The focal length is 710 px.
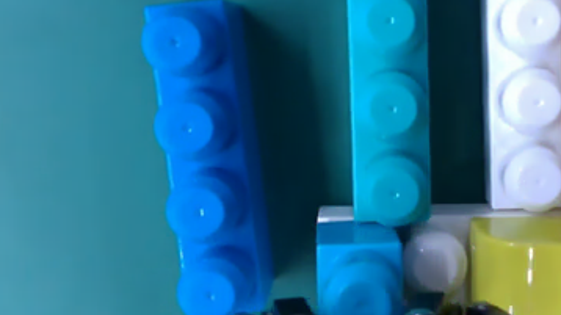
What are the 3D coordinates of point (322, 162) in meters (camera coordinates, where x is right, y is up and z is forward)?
(0.019, -0.002, 0.323)

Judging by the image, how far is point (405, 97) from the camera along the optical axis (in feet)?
0.84

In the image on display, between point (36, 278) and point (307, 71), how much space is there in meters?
0.16

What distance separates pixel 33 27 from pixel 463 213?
20.6cm

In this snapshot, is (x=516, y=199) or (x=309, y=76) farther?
(x=309, y=76)

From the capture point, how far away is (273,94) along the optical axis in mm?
321

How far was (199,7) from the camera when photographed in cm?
27.7

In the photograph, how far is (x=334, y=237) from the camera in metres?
0.25

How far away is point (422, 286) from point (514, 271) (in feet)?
0.13

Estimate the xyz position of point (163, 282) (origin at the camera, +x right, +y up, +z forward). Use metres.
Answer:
(-0.053, -0.058, 0.341)

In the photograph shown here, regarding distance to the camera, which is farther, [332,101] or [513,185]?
[332,101]

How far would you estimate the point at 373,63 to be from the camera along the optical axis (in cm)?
26.1

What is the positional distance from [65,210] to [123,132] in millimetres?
46

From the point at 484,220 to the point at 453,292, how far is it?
3.2cm

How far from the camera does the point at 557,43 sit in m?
0.27

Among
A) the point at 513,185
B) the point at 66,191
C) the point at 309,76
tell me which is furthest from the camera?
the point at 66,191

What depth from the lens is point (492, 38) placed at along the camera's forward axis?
0.919 ft

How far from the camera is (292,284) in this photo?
333 millimetres

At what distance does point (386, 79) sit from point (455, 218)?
7.2 centimetres

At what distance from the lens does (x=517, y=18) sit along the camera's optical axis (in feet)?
0.87

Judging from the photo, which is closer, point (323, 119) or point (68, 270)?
point (323, 119)

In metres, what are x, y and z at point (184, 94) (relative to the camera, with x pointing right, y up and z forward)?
(-0.036, 0.024, 0.271)

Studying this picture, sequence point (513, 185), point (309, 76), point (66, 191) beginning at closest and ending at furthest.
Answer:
point (513, 185) → point (309, 76) → point (66, 191)
